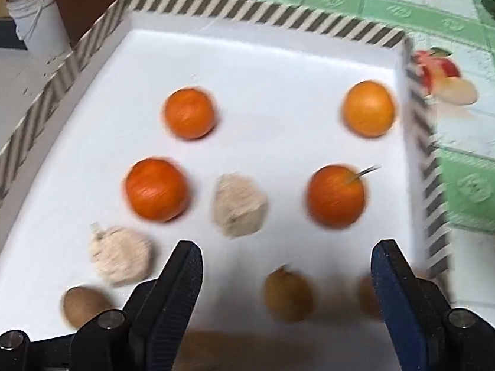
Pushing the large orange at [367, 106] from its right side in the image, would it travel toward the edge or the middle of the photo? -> the middle
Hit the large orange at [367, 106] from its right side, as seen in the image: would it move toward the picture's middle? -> yes
